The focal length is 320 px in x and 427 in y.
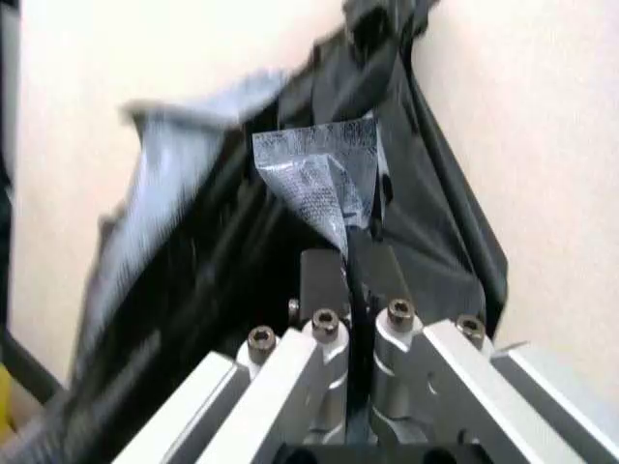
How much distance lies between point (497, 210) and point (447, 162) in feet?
0.22

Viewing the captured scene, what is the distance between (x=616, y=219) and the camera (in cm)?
23.2

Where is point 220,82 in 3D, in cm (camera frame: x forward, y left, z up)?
(37.0, 10.1, 13.5)

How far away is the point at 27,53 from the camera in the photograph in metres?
0.52

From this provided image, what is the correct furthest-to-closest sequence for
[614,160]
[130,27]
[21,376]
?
[21,376]
[130,27]
[614,160]

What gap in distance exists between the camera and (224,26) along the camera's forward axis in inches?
14.19

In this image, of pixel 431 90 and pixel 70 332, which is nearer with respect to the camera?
pixel 431 90

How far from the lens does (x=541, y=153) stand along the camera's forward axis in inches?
9.77

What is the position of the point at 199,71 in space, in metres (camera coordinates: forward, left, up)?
(0.380, 0.129, 0.149)

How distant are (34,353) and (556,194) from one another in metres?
0.82

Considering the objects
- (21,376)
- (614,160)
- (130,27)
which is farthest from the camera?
(21,376)

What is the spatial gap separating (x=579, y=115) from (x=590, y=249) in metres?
0.08

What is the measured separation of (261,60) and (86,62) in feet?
1.00

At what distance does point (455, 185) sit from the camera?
23.6 cm

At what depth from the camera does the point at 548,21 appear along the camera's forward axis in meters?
0.24

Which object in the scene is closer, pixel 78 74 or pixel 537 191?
pixel 537 191

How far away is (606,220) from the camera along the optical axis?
0.769 ft

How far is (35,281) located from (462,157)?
709mm

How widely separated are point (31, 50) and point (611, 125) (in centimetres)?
75.4

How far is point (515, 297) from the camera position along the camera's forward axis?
26.3cm

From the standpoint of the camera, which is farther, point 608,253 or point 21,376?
point 21,376

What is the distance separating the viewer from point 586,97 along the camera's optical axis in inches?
9.20

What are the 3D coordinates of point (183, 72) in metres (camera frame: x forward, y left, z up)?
(0.391, 0.153, 0.152)
